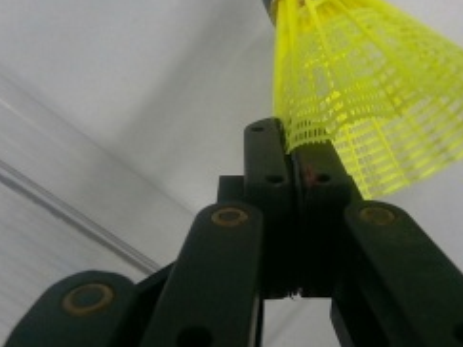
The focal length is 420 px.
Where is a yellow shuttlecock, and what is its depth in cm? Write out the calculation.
Location: (383, 90)
Opposite edges: (310, 142), (403, 14)
Size in the image = sqrt((403 - 310)**2 + (142 - 14)**2) = 158 px
True size ~ 4.0 cm
Depth = focal length * true size / size in the image = 420 * 4.0 / 158 = 10.6 cm
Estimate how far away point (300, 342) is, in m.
0.189
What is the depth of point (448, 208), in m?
0.187
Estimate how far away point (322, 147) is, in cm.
10.4
